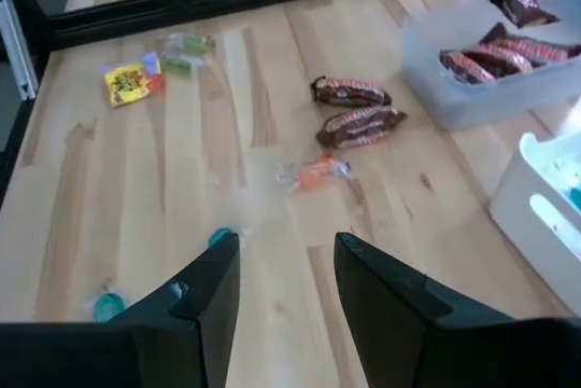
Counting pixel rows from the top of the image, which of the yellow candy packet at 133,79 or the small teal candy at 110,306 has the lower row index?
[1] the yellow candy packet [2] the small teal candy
1
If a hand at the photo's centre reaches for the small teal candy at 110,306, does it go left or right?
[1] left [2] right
1
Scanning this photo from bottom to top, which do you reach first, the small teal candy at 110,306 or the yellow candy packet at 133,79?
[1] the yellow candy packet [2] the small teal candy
2
